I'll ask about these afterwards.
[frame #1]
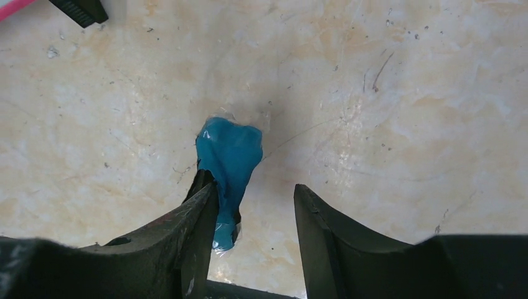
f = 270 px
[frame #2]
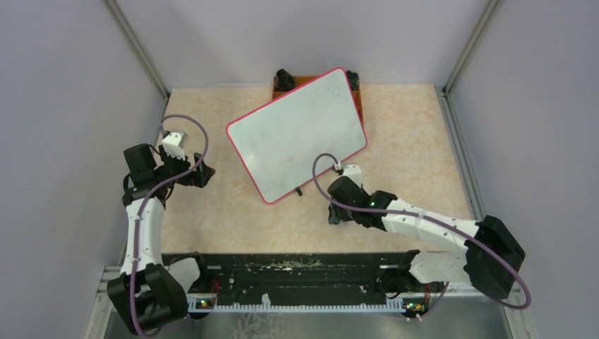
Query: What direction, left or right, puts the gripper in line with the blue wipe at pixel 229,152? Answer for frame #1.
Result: left
